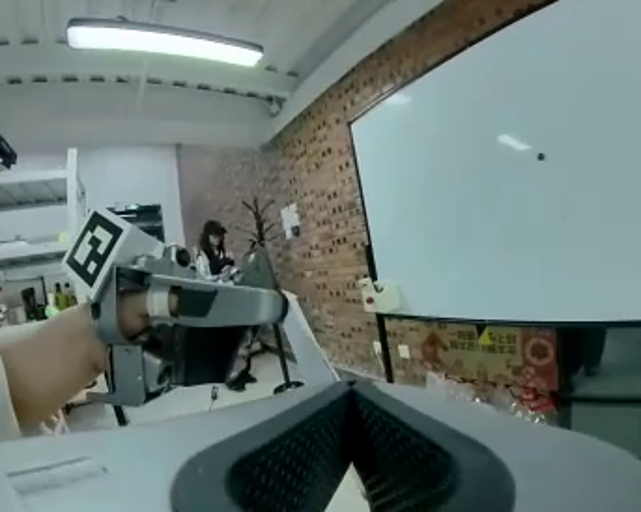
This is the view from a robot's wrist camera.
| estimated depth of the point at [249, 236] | 12.1 feet. |
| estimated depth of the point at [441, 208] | 2.8 feet. |
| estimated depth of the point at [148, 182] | 21.3 feet. |
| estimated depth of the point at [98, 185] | 19.2 feet. |
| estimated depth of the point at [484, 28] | 3.4 feet. |
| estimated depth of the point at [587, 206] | 1.6 feet. |
